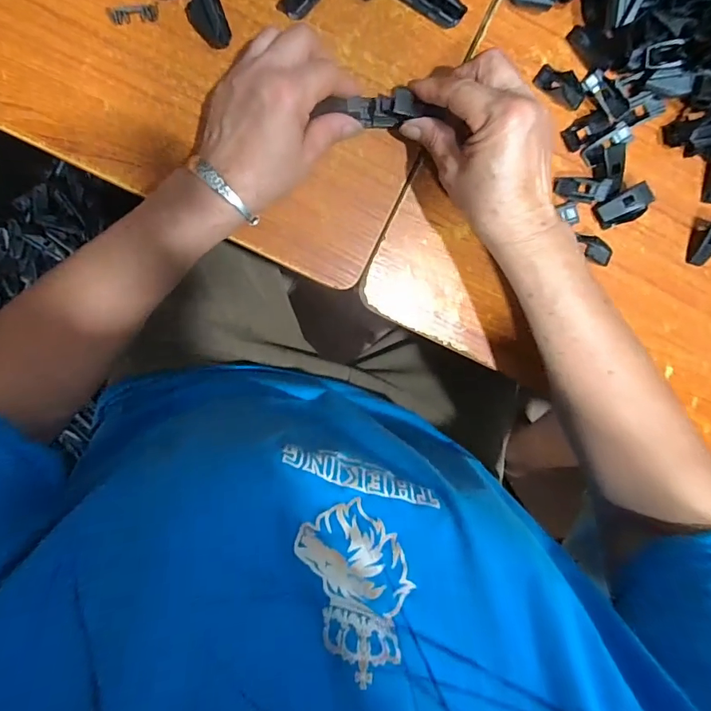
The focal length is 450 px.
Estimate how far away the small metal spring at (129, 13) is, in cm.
32.4
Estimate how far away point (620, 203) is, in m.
0.352
